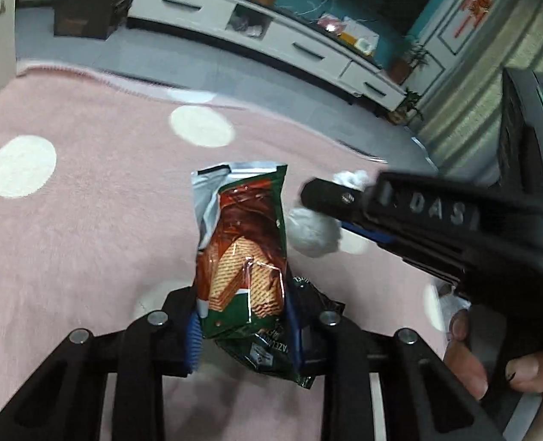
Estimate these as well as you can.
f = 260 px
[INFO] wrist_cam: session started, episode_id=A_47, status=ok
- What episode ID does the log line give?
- A_47
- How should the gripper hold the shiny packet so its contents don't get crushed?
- Close the jaws gently and grip it with only light pressure.
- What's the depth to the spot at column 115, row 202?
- About 17.3 centimetres.
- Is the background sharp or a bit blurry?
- A bit blurry
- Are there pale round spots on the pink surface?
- Yes, the pink surface has pale round spots.
